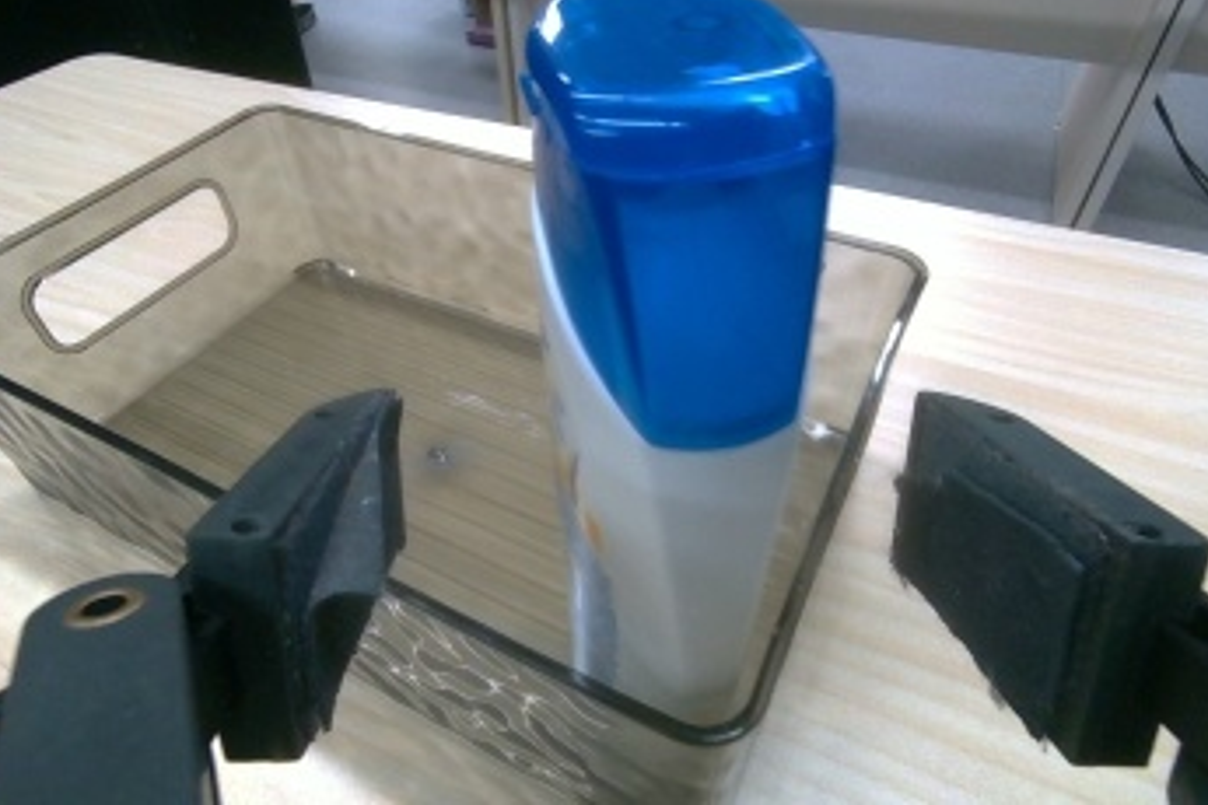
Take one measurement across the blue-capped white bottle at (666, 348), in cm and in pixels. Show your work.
True size ~ 3.4 cm
Endpoints: (547, 348), (807, 348)
Apparent size = 807 - 547 = 260 px
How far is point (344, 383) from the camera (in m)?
0.300
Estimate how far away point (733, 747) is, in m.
0.123
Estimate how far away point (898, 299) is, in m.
0.219
